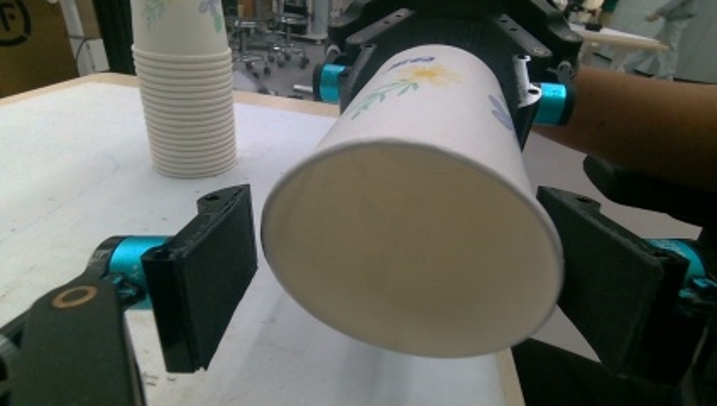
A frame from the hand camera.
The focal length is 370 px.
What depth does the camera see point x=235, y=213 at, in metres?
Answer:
0.093 m
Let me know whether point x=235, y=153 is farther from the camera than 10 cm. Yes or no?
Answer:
yes
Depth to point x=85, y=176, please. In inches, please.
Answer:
11.8 in
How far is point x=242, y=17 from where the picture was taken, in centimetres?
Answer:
351.2 cm
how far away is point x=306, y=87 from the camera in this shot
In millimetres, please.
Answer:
2948 mm
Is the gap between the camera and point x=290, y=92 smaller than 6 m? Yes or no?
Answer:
yes
